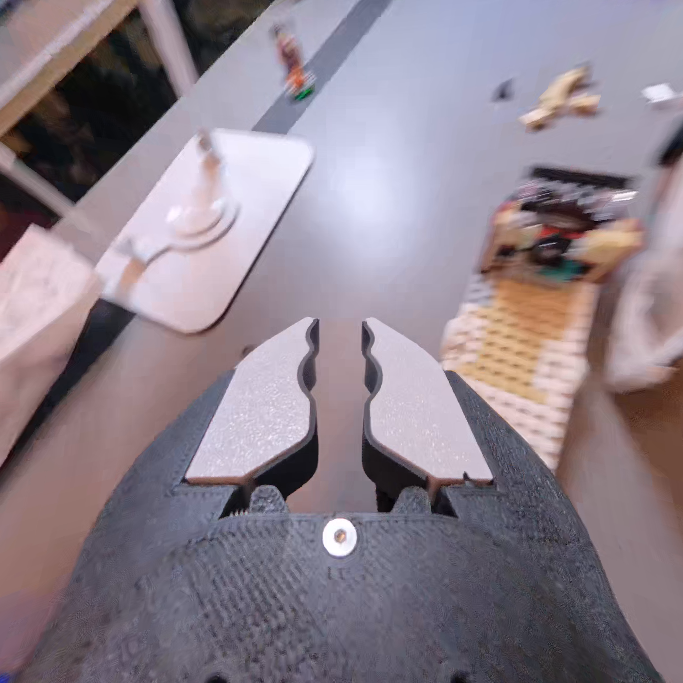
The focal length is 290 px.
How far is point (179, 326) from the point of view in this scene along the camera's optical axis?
24.6 cm

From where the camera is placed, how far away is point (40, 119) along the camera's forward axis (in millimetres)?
1385

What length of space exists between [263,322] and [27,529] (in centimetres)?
23.2

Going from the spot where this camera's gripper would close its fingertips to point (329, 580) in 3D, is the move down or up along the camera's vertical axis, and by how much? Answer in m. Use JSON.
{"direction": "down", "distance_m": 0.047}

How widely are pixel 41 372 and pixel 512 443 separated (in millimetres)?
336

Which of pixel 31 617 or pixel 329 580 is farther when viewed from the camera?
pixel 31 617

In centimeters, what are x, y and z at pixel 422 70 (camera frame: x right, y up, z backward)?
(8.4, 28.2, -29.8)

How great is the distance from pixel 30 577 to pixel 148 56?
7.699ft

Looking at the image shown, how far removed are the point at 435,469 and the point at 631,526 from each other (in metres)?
0.16

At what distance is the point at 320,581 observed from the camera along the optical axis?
1.76 inches

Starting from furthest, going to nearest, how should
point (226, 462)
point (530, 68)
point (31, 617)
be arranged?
point (530, 68)
point (31, 617)
point (226, 462)

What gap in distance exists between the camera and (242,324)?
238 millimetres

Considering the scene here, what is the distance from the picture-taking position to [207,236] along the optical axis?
27.0 centimetres

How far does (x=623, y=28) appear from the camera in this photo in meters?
0.26

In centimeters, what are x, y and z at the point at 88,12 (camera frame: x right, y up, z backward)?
(-11.7, 15.3, -13.3)

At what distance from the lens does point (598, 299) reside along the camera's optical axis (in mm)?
186

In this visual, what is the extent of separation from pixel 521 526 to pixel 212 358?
8.93 inches

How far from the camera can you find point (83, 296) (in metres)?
0.23

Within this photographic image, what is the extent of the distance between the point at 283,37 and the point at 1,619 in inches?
22.30

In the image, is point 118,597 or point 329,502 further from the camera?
point 329,502

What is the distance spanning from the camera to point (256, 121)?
328 mm

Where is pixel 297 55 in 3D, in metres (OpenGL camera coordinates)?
(-0.051, 0.332, -0.333)

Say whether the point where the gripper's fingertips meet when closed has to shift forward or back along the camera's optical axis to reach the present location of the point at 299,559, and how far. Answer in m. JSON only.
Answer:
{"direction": "back", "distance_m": 0.097}

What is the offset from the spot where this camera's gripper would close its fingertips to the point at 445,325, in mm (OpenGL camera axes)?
(74, 2, -58)

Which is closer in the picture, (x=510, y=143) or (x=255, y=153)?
(x=510, y=143)

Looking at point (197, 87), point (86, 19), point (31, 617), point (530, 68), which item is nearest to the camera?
point (86, 19)

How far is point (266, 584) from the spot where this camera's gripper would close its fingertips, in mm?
111
